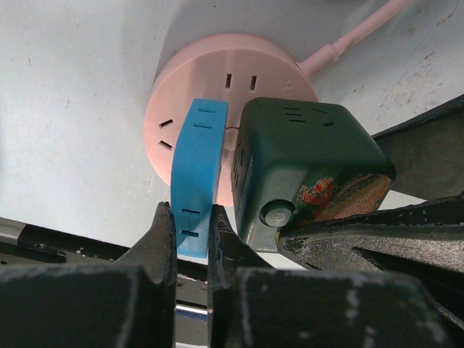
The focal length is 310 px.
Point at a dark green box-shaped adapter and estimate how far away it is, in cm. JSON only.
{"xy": [313, 172], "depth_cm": 11.8}
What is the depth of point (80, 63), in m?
0.174
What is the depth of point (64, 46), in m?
0.168
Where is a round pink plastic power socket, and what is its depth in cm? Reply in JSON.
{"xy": [232, 68], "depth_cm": 15.0}
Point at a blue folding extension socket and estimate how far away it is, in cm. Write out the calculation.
Position in the image: (196, 164)
Edges: (171, 174), (217, 180)
Apparent size = sqrt((217 - 171)^2 + (180 - 174)^2) = 46 px
Actual size: about 1.7 cm
Distance from the camera = focal length * actual size / apparent size = 310 * 1.7 / 46 = 11.5 cm
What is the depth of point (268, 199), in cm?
12.6
